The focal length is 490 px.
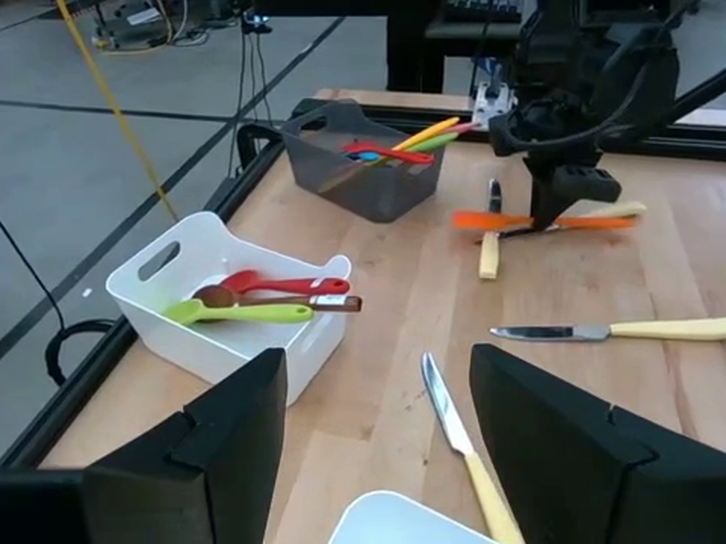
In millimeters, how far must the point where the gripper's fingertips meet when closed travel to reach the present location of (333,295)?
270

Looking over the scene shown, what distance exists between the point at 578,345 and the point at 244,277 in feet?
1.074

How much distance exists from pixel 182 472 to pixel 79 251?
2.303 metres

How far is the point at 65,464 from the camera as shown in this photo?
37.3 cm

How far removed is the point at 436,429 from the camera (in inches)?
15.55

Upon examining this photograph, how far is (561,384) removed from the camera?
0.086m

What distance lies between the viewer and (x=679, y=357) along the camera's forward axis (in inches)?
17.59

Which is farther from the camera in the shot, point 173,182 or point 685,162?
point 173,182

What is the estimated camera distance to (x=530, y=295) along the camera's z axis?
0.512 meters

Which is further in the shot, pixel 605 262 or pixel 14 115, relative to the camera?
pixel 14 115

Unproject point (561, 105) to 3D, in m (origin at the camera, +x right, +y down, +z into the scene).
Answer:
(0.191, -0.162, 0.487)

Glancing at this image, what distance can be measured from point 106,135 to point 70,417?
2.951 m

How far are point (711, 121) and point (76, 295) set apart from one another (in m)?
1.967

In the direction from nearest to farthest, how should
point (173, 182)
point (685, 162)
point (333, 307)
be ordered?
point (333, 307), point (685, 162), point (173, 182)

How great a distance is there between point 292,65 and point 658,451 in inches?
146.36

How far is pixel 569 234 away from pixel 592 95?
0.619 ft

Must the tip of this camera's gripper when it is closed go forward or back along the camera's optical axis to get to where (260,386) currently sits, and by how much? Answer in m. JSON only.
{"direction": "back", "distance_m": 0.028}

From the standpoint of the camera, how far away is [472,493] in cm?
35.5

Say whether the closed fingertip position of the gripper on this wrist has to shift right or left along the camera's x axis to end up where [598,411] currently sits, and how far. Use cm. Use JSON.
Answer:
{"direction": "right", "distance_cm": 3.3}

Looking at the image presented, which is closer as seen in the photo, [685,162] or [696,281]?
[696,281]

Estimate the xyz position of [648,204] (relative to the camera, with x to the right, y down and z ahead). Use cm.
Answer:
(35.1, -8.3, 62.8)

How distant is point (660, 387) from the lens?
0.423 meters

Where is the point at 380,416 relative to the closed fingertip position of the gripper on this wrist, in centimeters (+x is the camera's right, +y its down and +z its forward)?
(1.1, 9.9, 29.5)

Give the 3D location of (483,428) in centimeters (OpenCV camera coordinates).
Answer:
(2.4, 3.2, 10.0)

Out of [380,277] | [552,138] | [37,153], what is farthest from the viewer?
[37,153]

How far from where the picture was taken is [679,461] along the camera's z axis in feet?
0.199

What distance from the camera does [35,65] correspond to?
3.913 meters
